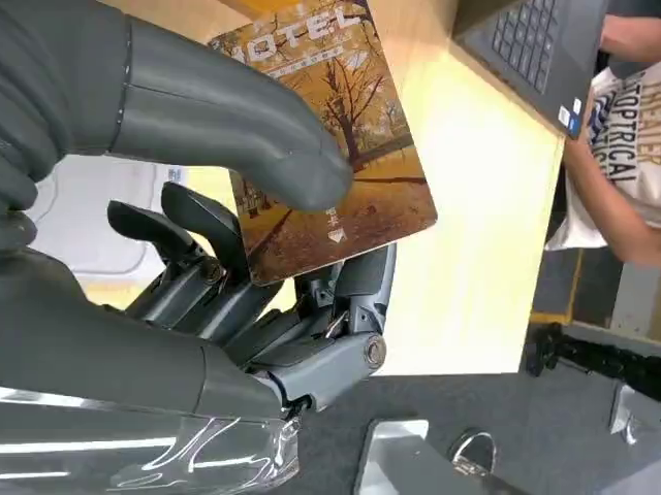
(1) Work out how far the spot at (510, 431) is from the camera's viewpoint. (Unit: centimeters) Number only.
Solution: 209.2
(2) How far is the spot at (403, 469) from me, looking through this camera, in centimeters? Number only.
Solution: 146.1
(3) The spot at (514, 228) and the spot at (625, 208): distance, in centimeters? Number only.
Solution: 39.3
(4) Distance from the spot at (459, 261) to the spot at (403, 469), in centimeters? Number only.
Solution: 125.8
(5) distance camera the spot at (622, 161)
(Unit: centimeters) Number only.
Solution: 77.2
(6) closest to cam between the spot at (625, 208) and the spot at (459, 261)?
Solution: spot at (459, 261)
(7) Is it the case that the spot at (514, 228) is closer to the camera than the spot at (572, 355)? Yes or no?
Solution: yes
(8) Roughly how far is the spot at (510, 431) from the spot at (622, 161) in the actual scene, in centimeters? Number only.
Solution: 171.3
